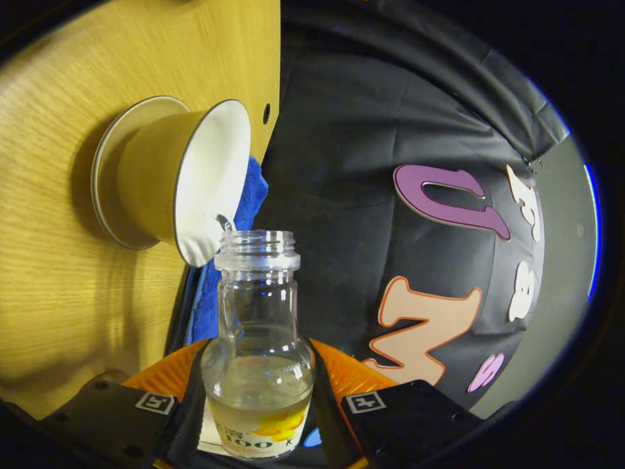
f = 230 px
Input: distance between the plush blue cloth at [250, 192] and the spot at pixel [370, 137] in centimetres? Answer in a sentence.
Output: The actual distance between the plush blue cloth at [250, 192] and the spot at pixel [370, 137] is close to 40.9cm.
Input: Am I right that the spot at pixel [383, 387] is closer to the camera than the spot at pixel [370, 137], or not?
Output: Yes.
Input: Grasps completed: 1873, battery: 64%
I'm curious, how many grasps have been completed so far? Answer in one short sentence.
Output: 1873 grasps have been completed so far.
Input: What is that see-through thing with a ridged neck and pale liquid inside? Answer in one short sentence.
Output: It's a clear bottle partly filled with a pale liquid.
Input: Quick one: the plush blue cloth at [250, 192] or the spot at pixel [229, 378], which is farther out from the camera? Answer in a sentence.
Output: When the spot at pixel [229, 378] and the plush blue cloth at [250, 192] are compared by camera distance, the farther is the plush blue cloth at [250, 192].
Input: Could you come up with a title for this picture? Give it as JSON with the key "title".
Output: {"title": "Orange Gripper at Work Beside Colorful Letters"}
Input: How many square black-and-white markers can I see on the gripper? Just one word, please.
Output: Two
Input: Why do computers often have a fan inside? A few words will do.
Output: To keep the parts cool
